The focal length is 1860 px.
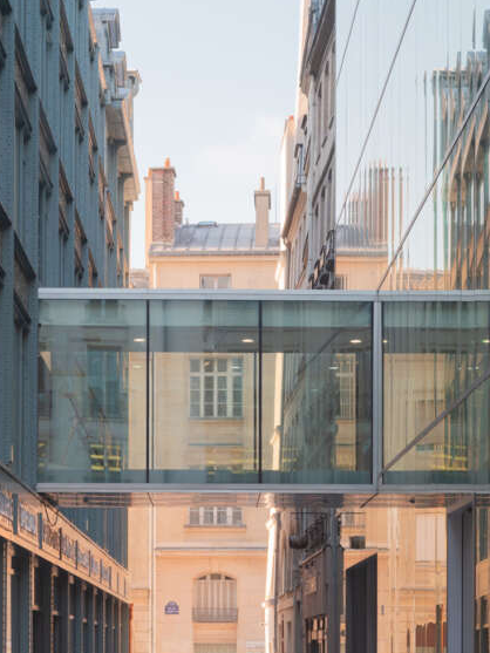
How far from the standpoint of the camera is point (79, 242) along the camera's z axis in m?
41.8

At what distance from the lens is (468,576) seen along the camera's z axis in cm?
2058

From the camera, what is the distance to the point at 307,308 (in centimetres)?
2929

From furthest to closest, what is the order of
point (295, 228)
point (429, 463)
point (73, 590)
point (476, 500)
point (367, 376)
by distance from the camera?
point (295, 228) > point (73, 590) > point (367, 376) > point (429, 463) > point (476, 500)

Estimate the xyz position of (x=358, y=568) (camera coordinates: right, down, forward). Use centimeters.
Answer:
(205, 438, 3416)

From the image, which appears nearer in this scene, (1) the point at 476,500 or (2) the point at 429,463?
(1) the point at 476,500

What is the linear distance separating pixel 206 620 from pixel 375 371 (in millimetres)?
48625

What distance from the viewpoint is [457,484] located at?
2054 centimetres

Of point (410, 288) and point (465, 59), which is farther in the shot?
point (410, 288)

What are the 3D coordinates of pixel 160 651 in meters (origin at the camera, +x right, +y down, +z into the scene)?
(-3.40, 12.96, 75.14)

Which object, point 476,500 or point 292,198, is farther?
point 292,198

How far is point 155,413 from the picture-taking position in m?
29.1

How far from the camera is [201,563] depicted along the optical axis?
251 feet

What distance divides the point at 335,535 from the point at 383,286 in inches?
542

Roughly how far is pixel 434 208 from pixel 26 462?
29.6 feet

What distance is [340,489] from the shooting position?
28619 millimetres

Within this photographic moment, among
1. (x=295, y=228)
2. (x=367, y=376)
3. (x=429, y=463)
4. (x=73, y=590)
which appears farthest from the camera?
(x=295, y=228)

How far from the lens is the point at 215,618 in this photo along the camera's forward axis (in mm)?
76001

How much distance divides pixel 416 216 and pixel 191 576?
177 ft

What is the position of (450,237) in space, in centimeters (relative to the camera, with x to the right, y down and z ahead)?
(228, -99, 2070)

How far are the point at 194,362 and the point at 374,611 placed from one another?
211 inches

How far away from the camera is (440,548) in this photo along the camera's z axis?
22.4 m

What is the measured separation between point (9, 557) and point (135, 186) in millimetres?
38097
